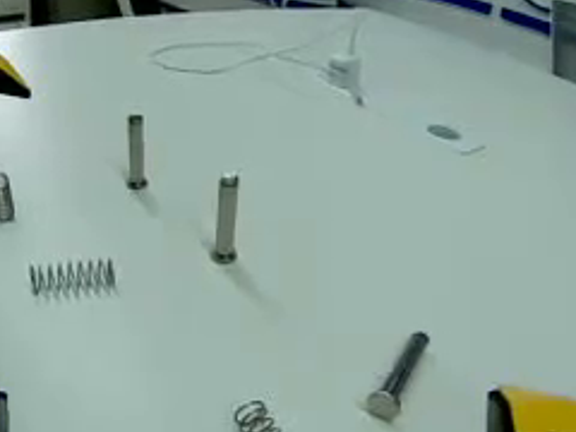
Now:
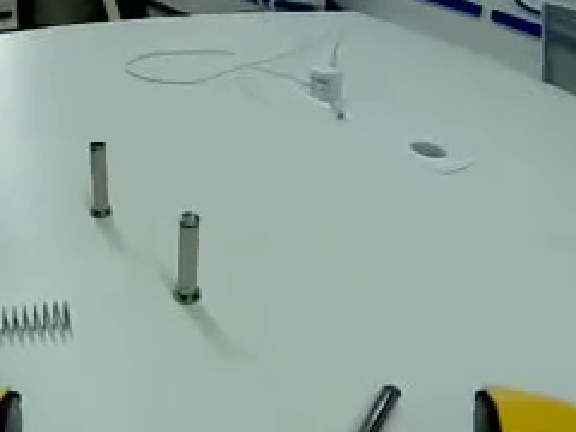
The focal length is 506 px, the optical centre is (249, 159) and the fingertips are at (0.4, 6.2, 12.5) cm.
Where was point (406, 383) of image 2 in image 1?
[433, 332]
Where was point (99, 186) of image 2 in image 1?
[136, 158]
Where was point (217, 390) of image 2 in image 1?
[256, 337]
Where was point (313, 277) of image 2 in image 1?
[341, 240]
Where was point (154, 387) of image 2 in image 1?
[197, 336]
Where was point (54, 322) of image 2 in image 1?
[99, 279]
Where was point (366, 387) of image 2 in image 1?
[395, 335]
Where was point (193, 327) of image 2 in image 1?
[230, 284]
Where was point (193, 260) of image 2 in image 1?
[231, 221]
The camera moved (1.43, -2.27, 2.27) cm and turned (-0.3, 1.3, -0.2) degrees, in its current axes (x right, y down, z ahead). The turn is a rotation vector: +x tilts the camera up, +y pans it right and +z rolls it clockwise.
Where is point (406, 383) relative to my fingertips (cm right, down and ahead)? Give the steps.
Same point in image 1: (433, 332)
Lens distortion: too large to triangulate
Depth by eye ≈ 24.9 cm
Right of the camera ≈ 8.7 cm
Down from the camera ≈ 12.3 cm
Offset = (right, down, depth) - fingertips = (8.7, 12.3, 24.9) - (0.4, 6.2, 12.5) = (8.3, 6.1, 12.4) cm
Between the fingers? no
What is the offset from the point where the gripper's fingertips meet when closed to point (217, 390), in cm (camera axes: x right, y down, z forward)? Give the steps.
Same point in image 1: (256, 337)
Lens distortion: too large to triangulate
Depth by eye ≈ 23.8 cm
Right of the camera ≈ -1.6 cm
Down from the camera ≈ 11.7 cm
Offset = (right, down, depth) - fingertips = (-1.6, 11.7, 23.8) - (0.4, 6.2, 12.5) = (-2.0, 5.5, 11.3) cm
Between the fingers? no
